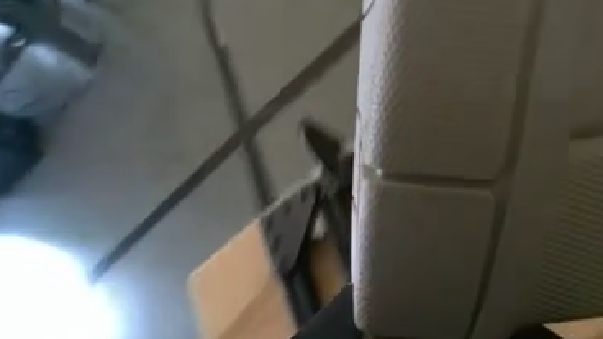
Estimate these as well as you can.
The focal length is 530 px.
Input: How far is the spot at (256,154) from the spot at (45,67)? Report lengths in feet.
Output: about 6.3 feet
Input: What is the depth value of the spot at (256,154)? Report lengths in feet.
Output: about 6.2 feet
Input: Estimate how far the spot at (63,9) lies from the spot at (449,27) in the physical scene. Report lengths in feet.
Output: about 11.7 feet
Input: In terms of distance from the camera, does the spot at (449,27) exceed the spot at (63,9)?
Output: no
